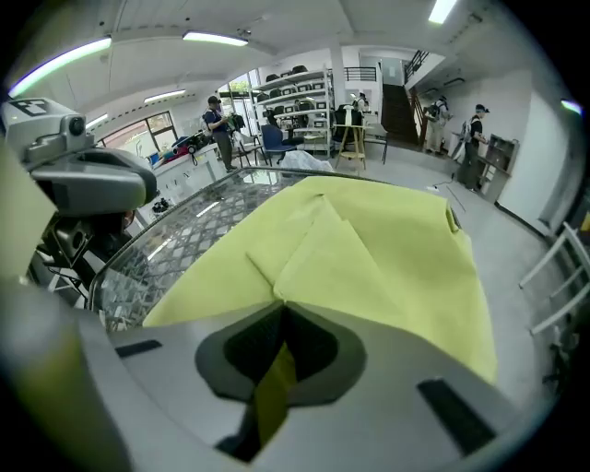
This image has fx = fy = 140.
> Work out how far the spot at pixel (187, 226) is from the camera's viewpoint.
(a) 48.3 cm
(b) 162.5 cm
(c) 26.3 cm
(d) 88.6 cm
c
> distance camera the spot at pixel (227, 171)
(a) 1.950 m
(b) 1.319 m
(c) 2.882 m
c
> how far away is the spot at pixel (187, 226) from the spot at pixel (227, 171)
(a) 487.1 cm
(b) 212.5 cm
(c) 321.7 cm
c
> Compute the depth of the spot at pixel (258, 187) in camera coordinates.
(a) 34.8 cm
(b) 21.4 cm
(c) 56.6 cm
a
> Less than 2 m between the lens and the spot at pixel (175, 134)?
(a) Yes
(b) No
b
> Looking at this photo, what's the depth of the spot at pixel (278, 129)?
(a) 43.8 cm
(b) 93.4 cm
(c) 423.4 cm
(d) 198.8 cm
d
